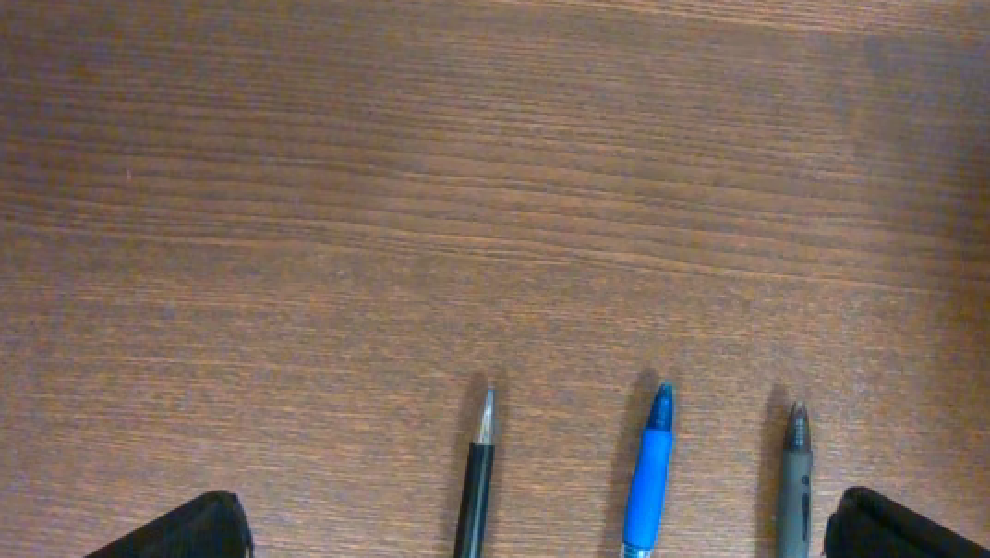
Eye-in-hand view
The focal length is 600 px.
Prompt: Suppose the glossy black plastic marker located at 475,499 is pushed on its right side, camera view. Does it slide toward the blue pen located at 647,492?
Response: no

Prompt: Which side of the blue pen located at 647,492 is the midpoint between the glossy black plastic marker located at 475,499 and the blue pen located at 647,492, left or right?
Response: left

